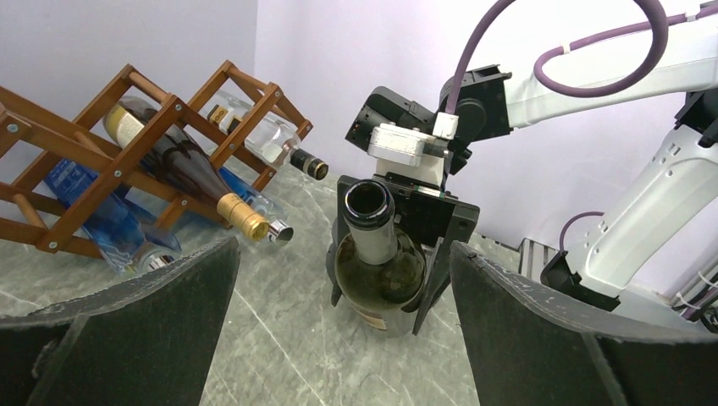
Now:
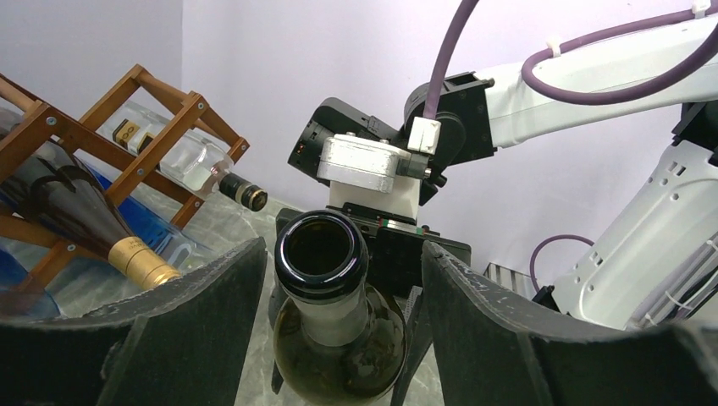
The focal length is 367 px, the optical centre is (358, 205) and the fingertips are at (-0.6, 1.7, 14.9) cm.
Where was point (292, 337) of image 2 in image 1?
[348, 262]
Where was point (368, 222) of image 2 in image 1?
[404, 187]
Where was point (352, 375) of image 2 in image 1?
[386, 286]
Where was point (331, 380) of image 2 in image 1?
[372, 288]
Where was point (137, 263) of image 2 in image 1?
[237, 211]
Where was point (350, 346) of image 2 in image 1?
[385, 265]
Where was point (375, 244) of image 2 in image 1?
[408, 204]
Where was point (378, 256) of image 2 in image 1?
[410, 213]
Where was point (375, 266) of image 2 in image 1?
[408, 220]
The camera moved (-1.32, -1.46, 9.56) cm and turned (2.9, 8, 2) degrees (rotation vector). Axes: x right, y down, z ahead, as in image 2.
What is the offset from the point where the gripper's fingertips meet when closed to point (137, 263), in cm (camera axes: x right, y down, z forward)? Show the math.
Match in image 1: (237, 211)
Lens distortion: too large to triangulate
Estimated depth ≈ 29.7 cm
Right of the camera ≈ -18.1 cm
Down from the camera ≈ 4.8 cm
Offset = (right, down, depth) − fingertips = (-18.1, 4.8, 29.7) − (-0.6, 1.7, 14.9) = (-17.5, 3.1, 14.8) cm
Would the fingertips close on that exact spot? no
